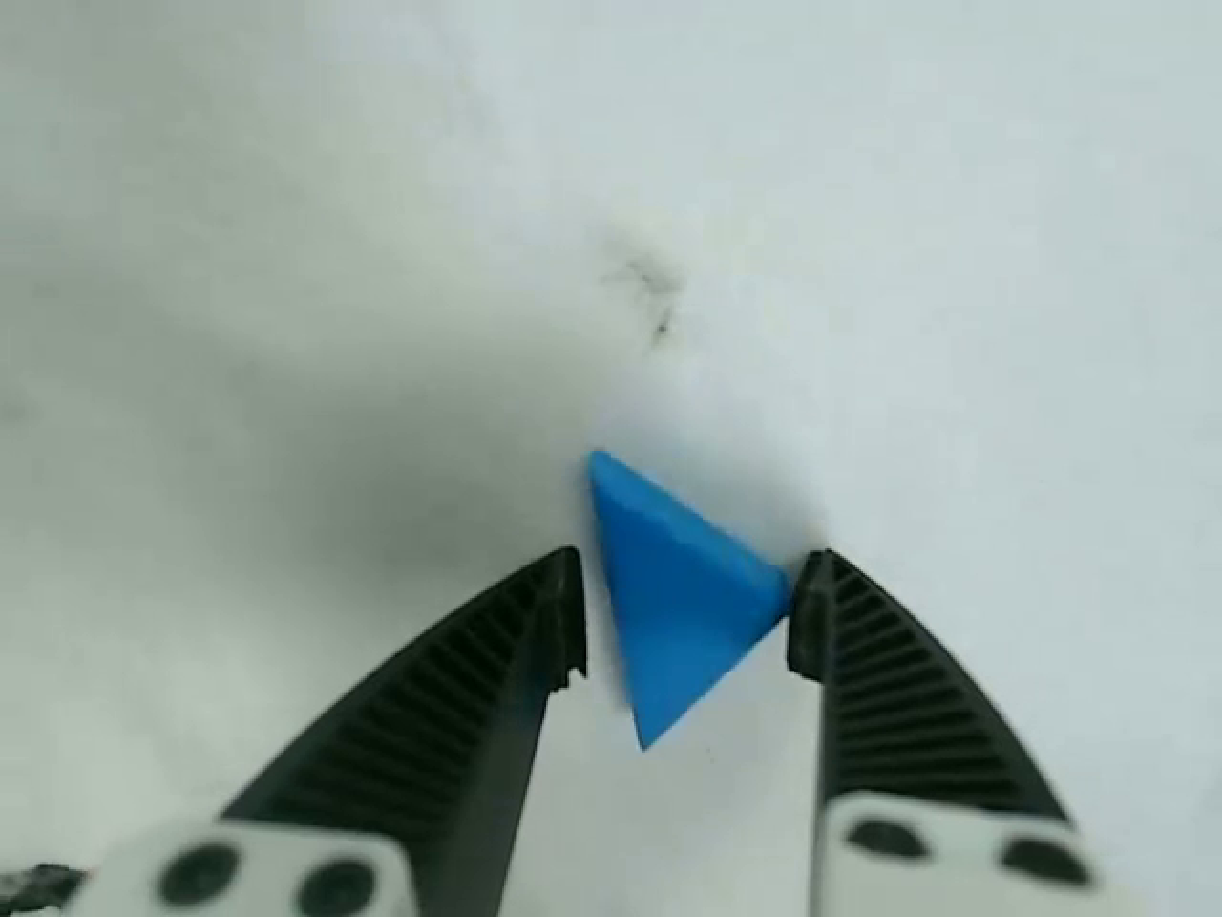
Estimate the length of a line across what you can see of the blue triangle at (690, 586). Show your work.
Physical size ≈ 2.7 cm
Edge pixels: (610, 601), (783, 570)
Apparent size = √((783 − 610)² + (601 − 570)²) = 176 px
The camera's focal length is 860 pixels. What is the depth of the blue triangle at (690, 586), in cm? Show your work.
Depth = focal length × physical size ÷ apparent size = 860 × 2.7 ÷ 176 = 13.2 cm
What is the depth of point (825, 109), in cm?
11.0
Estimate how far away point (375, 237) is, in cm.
11.7
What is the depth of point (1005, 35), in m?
0.106
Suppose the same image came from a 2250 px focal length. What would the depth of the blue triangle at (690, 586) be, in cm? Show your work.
Depth = focal length × physical size ÷ apparent size = 2250 × 2.7 ÷ 176 = 34.5 cm
